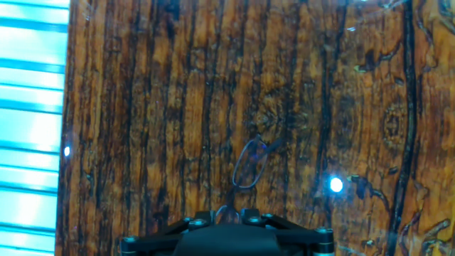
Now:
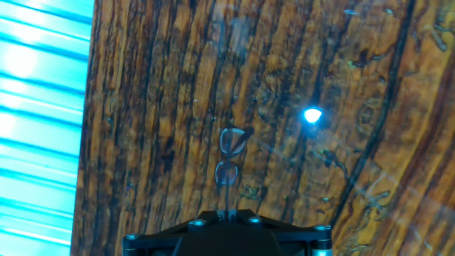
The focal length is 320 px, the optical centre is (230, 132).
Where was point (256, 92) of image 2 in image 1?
[255, 118]
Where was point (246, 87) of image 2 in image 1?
[242, 114]
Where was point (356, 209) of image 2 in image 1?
[412, 250]
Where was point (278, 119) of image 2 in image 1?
[287, 146]
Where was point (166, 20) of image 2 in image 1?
[144, 54]
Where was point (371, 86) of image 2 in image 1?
[388, 90]
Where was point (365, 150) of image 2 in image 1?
[403, 169]
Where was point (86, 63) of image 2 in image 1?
[61, 116]
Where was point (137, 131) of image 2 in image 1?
[122, 187]
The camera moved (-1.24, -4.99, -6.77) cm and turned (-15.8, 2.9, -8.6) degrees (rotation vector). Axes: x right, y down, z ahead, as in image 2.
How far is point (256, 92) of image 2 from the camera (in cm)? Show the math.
Match in image 1: (255, 118)
Lens distortion: small
Corrected for the turn = (255, 118) rotated by (15.8, -2.9, 8.6) degrees = (248, 30)
Shift in y = 30 − 92 = -62 px
Pixels from centre = 30 − 132 = -102 px
Depth = (focal length × move down − pixels from centre × move ahead) ÷ shift = (320 × (-4.99) − (-102) × (-6.77)) ÷ (-62) = (-1596.8 − 690.54) ÷ (-62) = -2287.34 ÷ (-62) = 36.9 cm
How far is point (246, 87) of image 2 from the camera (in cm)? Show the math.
Match in image 1: (242, 114)
Lens distortion: small
Corrected for the turn = (242, 114) rotated by (15.8, -2.9, 8.6) degrees = (236, 23)
Shift in y = 23 − 87 = -64 px
Pixels from centre = 23 − 132 = -109 px
Depth = (focal length × move down − pixels from centre × move ahead) ÷ shift = (320 × (-4.99) − (-109) × (-6.77)) ÷ (-64) = (-1596.8 − 737.93) ÷ (-64) = -2334.73 ÷ (-64) = 36.5 cm
